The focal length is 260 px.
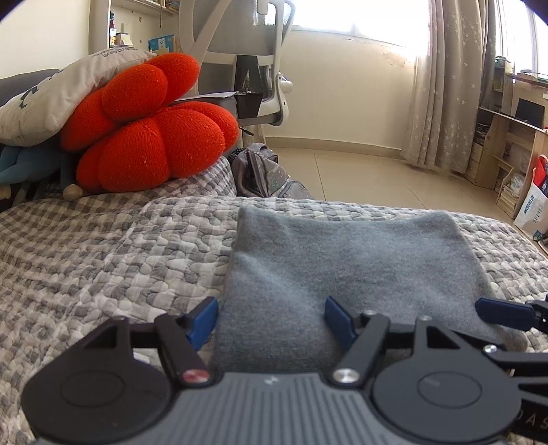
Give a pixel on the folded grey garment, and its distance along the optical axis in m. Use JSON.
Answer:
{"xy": [357, 274], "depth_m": 0.178}

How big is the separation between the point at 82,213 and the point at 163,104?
0.268m

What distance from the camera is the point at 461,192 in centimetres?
151.8

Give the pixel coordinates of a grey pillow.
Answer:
[58,95]

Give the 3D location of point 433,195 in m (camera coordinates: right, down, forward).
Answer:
(1.082, -0.304, 1.430)

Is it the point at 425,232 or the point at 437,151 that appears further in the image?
the point at 437,151

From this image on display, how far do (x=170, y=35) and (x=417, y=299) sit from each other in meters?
2.103

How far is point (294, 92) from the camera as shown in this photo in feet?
6.083

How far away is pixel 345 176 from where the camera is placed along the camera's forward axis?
5.240 feet

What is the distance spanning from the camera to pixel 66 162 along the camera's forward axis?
1.419 feet

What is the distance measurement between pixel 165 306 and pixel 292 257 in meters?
0.112

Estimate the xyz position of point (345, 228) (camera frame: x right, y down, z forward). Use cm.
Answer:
(6.9, -1.1, 22.8)

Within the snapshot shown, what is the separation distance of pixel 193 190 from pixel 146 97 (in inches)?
7.93

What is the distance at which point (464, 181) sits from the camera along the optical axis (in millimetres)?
1738

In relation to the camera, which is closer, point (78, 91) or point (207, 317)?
point (207, 317)

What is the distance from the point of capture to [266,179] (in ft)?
2.313

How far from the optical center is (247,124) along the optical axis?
96.2 centimetres

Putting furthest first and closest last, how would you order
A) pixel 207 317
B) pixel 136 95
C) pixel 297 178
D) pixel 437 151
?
pixel 437 151 > pixel 297 178 > pixel 136 95 > pixel 207 317

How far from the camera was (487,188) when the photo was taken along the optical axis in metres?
1.670
